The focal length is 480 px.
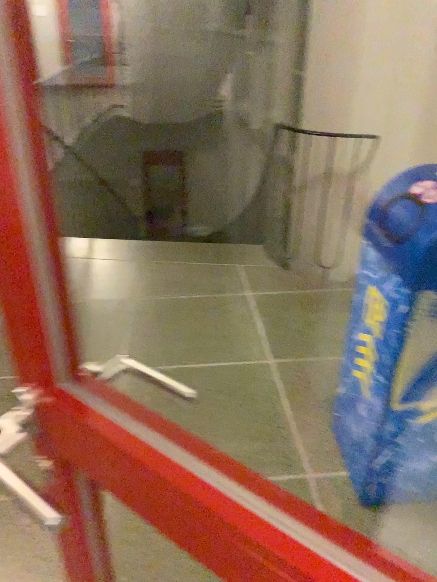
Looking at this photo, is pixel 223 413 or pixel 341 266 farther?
pixel 341 266

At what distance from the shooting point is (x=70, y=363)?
553 millimetres

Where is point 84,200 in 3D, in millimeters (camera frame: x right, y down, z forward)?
(-1216, -772, 4418)

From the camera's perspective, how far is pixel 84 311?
2771mm

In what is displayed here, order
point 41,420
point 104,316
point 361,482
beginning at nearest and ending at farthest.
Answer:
point 41,420, point 361,482, point 104,316

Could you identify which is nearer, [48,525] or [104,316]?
[48,525]

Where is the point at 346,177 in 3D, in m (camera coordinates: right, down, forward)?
(0.88, -0.73, 3.31)

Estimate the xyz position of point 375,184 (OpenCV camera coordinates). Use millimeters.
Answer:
(950, -605, 2914)

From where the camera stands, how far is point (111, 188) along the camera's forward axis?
15.4 feet

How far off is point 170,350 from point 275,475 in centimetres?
87

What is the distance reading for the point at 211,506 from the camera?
1.37ft

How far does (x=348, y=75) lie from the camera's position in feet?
10.8

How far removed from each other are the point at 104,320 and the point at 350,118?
2.10m

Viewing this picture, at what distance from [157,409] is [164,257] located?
156cm

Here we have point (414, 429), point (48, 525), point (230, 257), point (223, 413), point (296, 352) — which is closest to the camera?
point (48, 525)

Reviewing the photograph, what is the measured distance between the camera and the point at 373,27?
9.36ft

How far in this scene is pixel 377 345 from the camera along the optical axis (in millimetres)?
1562

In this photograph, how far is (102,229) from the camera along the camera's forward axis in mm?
4422

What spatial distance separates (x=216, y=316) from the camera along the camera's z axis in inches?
109

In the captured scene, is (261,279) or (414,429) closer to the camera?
(414,429)

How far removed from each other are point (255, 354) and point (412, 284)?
4.00 feet

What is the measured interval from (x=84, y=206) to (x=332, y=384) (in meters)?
3.01

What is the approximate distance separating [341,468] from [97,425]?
1.58 meters
